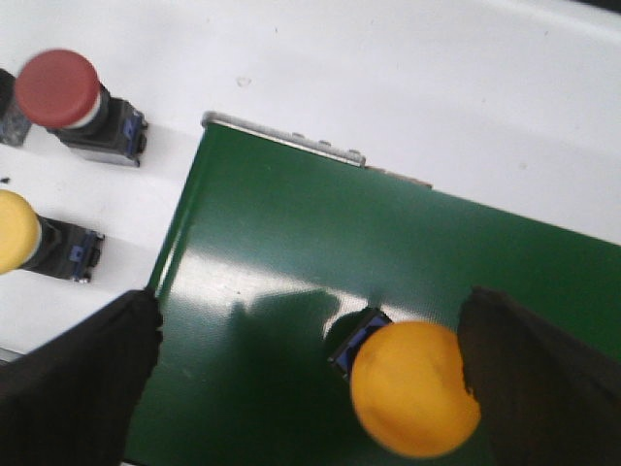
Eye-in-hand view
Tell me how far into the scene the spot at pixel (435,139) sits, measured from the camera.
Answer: Depth: 0.314 m.
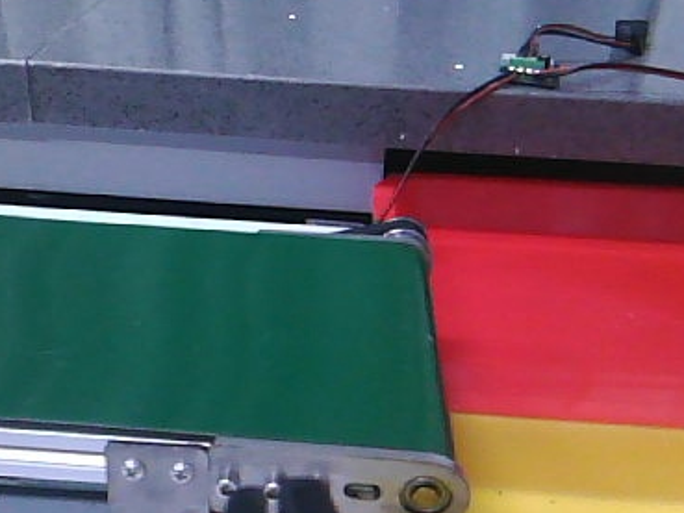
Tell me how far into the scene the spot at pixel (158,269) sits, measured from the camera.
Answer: Depth: 0.383 m.
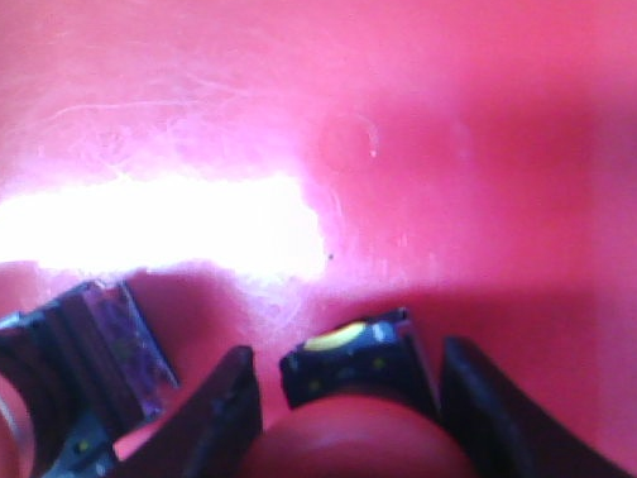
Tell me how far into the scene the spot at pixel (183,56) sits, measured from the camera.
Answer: Depth: 0.165 m.
